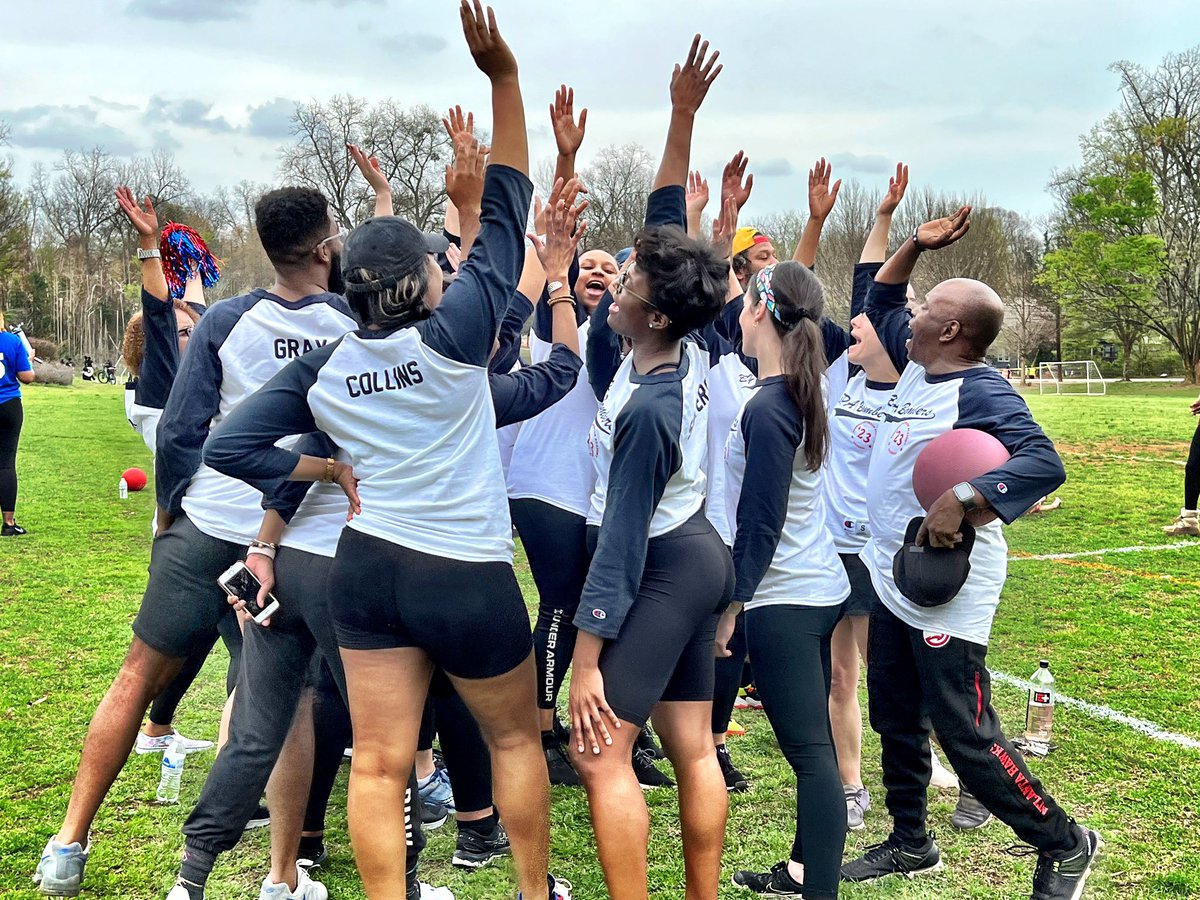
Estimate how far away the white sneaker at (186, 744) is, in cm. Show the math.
Edges: (134, 744), (212, 743)
Real size across the line of sight ≈ 36.5 cm
Size in the image = √((212 - 134)² + (744 - 743)²) = 78 px
Focal length ≈ 980 px
Distance from the camera = focal length × real size / size in the image = 980 × 36.5 / 78 = 458.6 cm
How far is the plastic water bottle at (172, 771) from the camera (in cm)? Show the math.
Edges: (176, 738), (165, 804)
Real size across the line of sight ≈ 28.1 cm
Size in the image = √((176 - 165)² + (804 - 738)²) = 67 px
Distance from the camera = focal length × real size / size in the image = 980 × 28.1 / 67 = 411.0 cm
